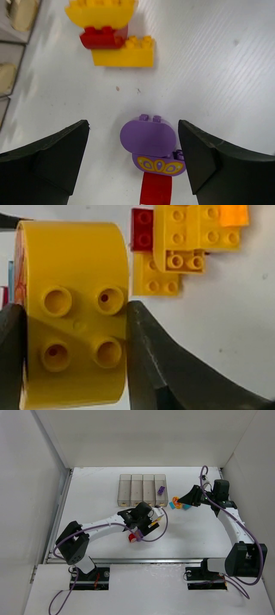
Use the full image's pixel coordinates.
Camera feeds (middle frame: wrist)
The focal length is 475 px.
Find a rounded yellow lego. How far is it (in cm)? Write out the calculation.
Pixel: (74, 308)
Endpoints: (71, 222), (71, 407)
Apparent span = 407 - 222 = 185 px
True span ~ 5.7 cm
Distance = focal length * true span / apparent span = 475 * 5.7 / 185 = 14.6 cm
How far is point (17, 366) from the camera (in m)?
0.125
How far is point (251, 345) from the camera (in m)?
0.327
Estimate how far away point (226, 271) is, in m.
0.346
